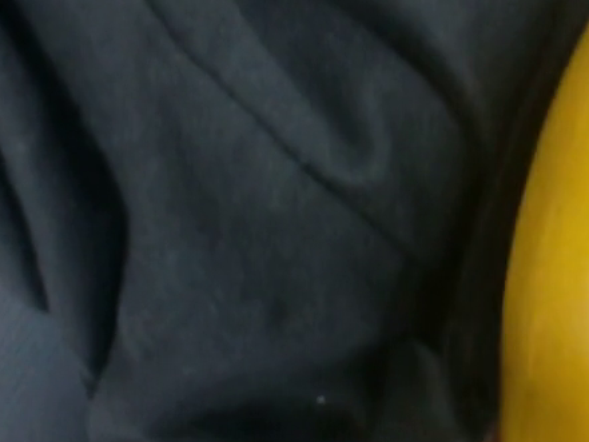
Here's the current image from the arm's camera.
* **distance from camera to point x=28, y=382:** 396 millimeters
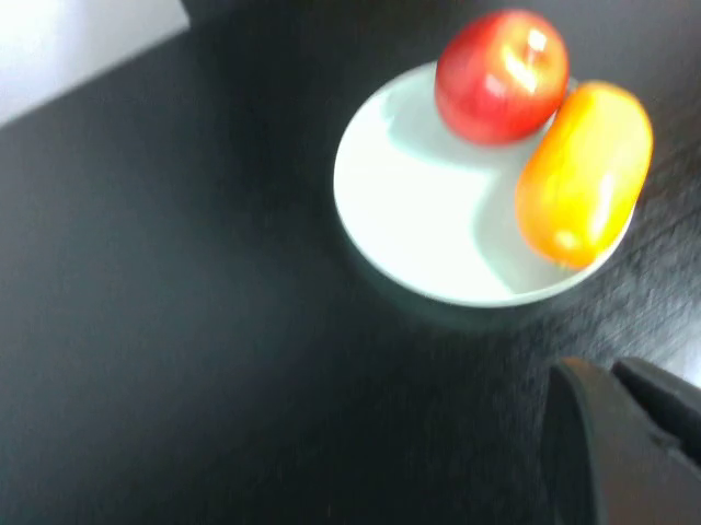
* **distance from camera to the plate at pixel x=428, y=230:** 419 millimeters
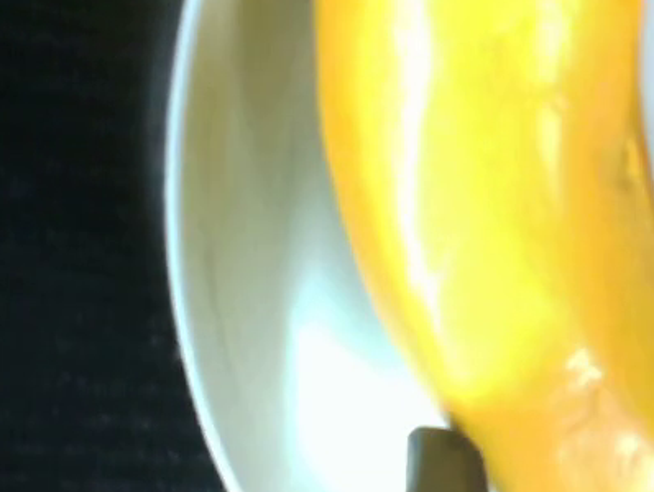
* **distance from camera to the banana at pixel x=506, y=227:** 102 millimeters
